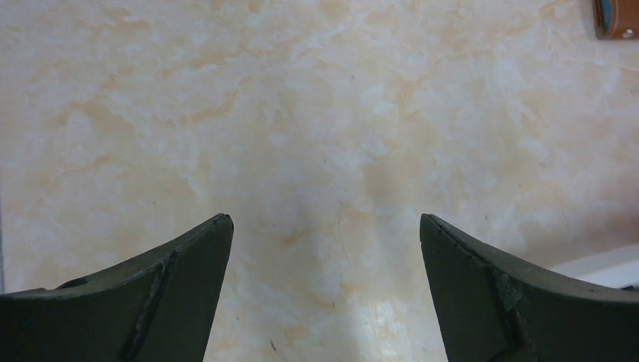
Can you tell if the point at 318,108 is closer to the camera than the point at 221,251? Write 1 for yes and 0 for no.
0
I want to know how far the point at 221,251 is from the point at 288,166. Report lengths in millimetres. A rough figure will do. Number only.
145
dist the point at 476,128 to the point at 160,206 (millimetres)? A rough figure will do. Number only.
272
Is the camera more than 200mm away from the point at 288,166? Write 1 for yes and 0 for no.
1
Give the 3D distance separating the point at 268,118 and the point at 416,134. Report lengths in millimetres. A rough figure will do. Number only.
126
